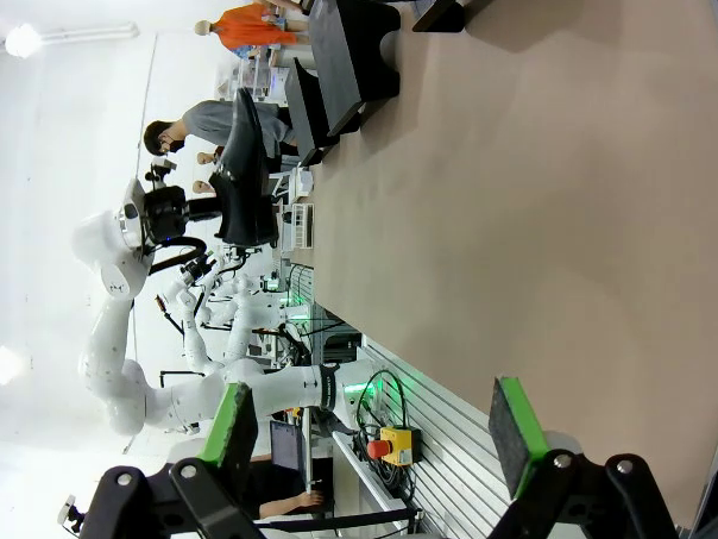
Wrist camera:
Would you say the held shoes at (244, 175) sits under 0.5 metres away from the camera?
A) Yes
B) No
B) No
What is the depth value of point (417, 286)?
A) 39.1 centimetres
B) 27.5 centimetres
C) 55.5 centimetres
C) 55.5 centimetres
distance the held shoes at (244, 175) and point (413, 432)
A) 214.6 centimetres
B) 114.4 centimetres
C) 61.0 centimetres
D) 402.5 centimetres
C) 61.0 centimetres
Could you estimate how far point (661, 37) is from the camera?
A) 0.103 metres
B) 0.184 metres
B) 0.184 metres
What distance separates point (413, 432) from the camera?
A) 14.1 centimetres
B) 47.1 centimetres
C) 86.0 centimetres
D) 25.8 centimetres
C) 86.0 centimetres
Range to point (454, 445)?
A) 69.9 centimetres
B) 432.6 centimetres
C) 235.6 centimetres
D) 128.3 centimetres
A) 69.9 centimetres
